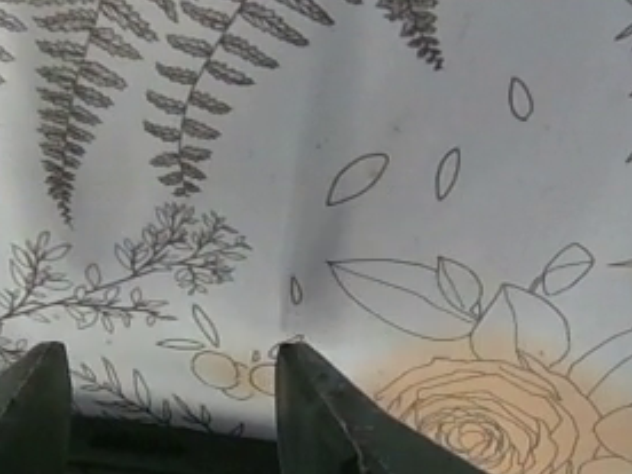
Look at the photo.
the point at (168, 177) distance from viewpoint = 0.144 meters
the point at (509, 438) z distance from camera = 0.166 meters
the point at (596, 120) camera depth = 0.130 meters
